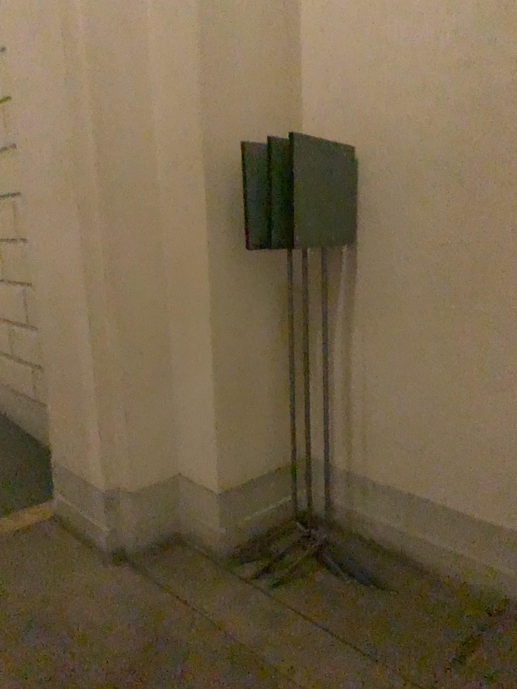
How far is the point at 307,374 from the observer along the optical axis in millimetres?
2783

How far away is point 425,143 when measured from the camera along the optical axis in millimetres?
2180

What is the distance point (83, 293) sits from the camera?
2.43 m

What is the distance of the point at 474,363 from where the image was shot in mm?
2182

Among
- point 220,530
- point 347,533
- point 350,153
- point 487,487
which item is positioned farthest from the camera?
point 347,533

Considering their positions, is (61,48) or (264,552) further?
(264,552)

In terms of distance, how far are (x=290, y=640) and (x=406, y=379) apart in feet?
3.65

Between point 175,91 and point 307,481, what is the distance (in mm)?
1937

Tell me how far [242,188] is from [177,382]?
905mm

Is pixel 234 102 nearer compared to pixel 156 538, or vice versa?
pixel 234 102

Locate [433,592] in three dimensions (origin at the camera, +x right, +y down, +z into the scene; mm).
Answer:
(713, 1034, 2305)

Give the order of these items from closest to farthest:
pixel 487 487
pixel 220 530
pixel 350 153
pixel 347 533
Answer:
1. pixel 487 487
2. pixel 350 153
3. pixel 220 530
4. pixel 347 533

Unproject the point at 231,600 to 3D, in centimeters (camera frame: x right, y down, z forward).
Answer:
(-10, 106, 228)

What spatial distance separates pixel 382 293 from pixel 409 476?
2.65 feet

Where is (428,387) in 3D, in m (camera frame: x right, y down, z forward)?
(0.70, 0.21, 2.35)

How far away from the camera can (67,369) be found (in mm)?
2701

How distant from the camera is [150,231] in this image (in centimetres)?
246

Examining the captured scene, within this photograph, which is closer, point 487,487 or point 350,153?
point 487,487

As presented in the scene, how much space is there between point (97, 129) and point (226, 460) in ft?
4.96

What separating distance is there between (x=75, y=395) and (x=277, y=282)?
109 centimetres

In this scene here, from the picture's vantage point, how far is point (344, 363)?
105 inches

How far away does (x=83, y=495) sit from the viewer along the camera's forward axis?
108 inches

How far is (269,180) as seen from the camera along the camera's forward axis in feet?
7.33
